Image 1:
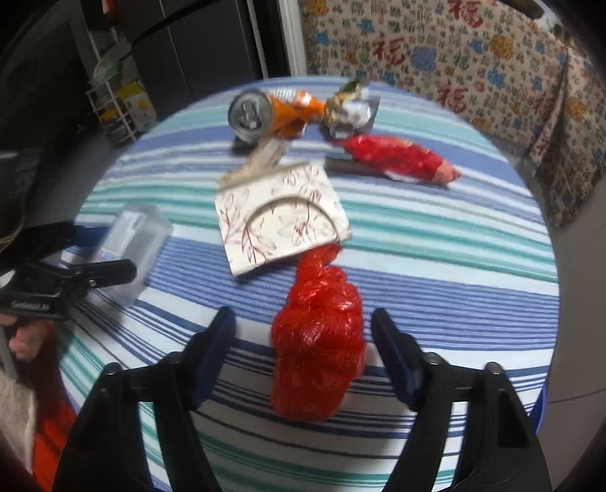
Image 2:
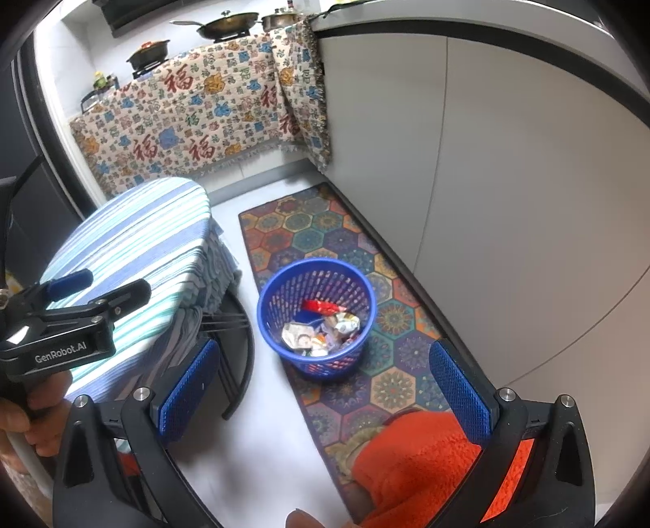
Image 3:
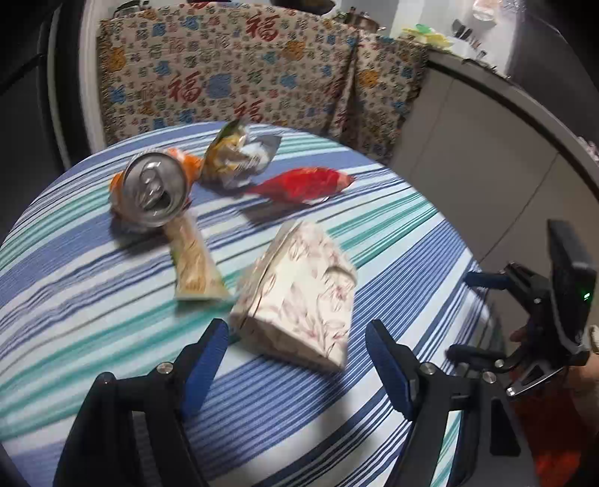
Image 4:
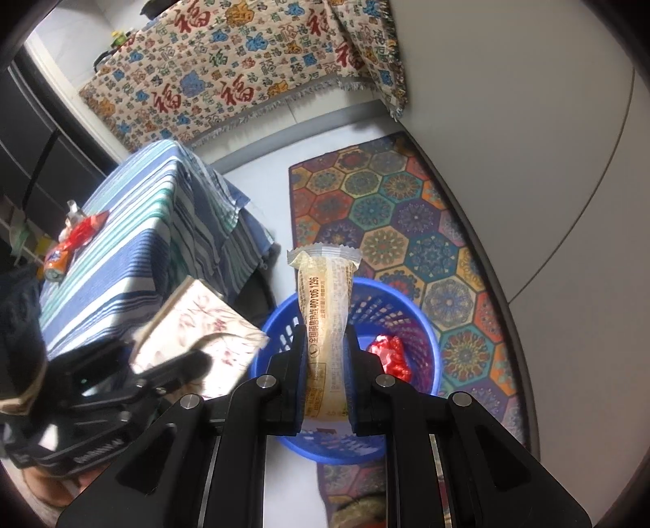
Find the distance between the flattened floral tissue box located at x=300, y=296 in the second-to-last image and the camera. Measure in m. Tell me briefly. 0.126 m.
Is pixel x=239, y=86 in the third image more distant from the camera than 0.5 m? Yes
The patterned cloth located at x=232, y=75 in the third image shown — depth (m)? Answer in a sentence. It's 0.602 m away.
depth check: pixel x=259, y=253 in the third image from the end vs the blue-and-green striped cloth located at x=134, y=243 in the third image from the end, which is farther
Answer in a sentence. The more distant is pixel x=259, y=253 in the third image from the end.
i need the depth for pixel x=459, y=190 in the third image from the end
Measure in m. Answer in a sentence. Its depth is about 0.428 m.
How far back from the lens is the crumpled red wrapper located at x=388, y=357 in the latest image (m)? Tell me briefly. Roughly 0.393 m from the viewpoint.
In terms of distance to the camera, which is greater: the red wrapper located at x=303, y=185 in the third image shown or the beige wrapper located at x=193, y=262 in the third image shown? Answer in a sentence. The red wrapper is the farther one.
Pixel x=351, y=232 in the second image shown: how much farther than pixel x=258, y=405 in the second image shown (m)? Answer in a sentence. Depth difference is 0.403 m.
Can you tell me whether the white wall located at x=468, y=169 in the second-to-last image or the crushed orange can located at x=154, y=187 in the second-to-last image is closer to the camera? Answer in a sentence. The crushed orange can is in front.
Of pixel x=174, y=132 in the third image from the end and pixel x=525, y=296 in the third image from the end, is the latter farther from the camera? No
